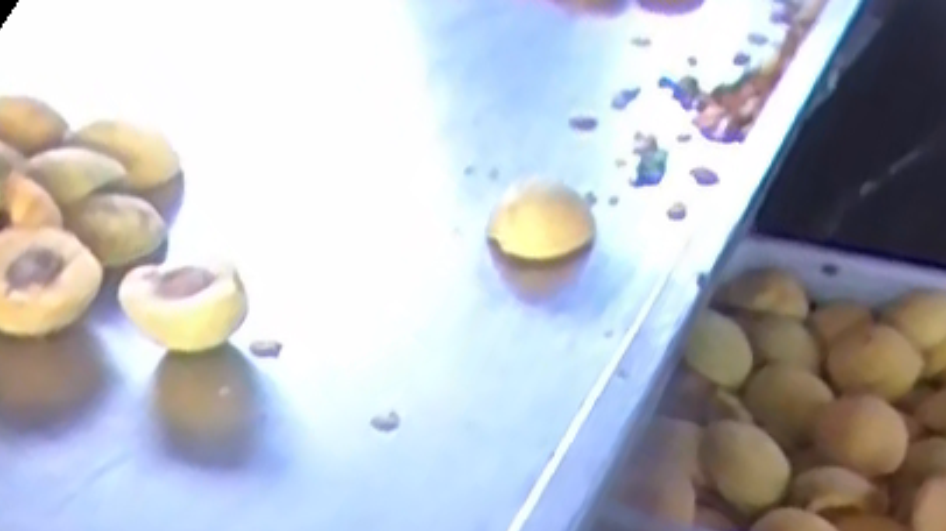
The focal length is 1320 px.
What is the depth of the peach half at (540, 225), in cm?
76.0
